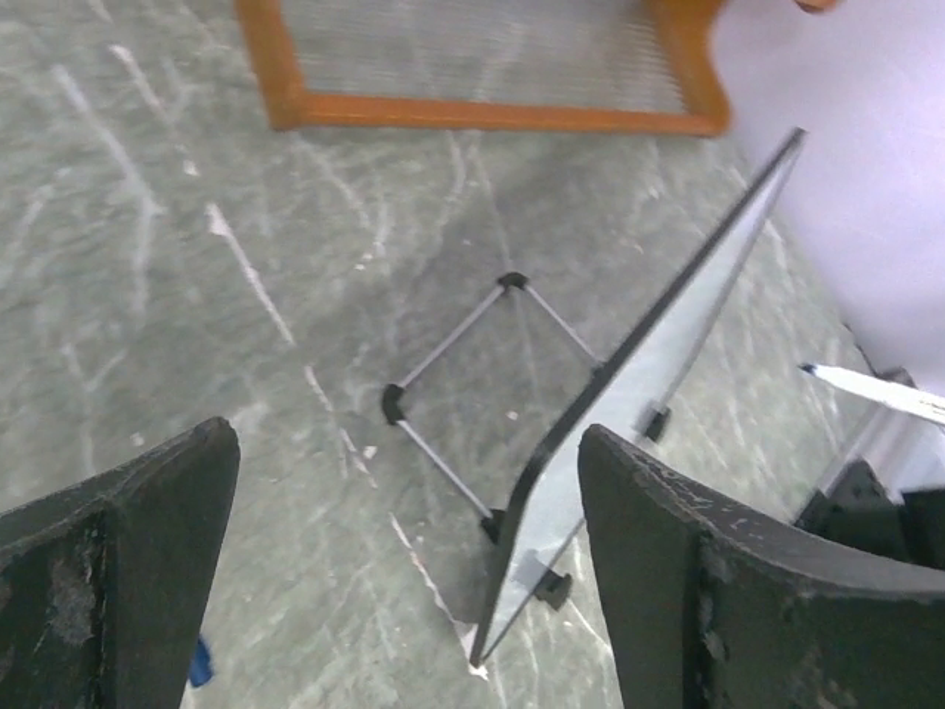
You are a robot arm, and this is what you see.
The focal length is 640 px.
- Is the marker at 944,412 left or right of the gripper, and by how much in metres?
= 0.199 right
- Tell me whether the jaws would still fall short of the marker at 944,412 once pushed 0.04 m along their axis. (Y/N)
= Y
